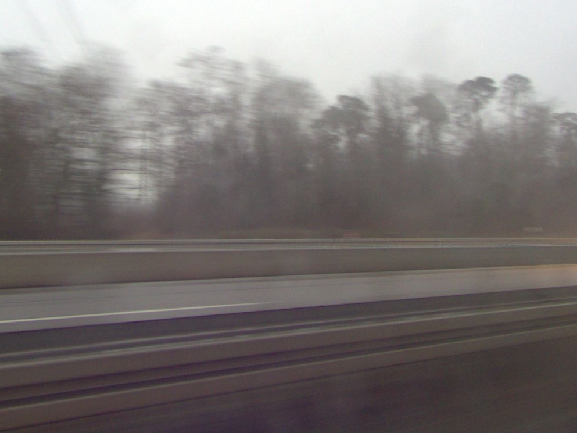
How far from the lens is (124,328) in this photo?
12.5ft

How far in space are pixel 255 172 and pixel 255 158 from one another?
1356mm

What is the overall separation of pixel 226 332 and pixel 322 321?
713 millimetres

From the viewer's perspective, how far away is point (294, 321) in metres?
3.86

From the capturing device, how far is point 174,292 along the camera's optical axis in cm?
340

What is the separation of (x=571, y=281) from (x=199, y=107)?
205 ft

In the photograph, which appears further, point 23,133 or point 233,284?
point 23,133

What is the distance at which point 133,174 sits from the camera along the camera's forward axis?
3508 centimetres

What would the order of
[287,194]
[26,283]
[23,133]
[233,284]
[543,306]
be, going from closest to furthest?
[26,283], [233,284], [543,306], [23,133], [287,194]

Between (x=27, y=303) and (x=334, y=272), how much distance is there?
214 cm

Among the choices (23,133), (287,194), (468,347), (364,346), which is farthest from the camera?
(287,194)

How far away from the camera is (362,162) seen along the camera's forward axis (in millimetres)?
60688

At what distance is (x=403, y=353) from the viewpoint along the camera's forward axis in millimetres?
4302

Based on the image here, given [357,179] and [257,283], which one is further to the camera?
[357,179]

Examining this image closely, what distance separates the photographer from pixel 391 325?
4.29m

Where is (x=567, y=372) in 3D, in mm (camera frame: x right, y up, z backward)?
(2453, -1341, -5528)

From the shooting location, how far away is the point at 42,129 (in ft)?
109

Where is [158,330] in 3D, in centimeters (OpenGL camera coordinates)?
(-84, -71, -361)

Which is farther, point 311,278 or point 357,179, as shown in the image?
point 357,179

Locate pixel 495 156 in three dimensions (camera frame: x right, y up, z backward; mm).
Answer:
(20793, 5858, -61921)

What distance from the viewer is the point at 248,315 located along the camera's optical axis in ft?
14.7

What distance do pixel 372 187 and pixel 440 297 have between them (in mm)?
52740

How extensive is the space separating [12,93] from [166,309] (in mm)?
27717
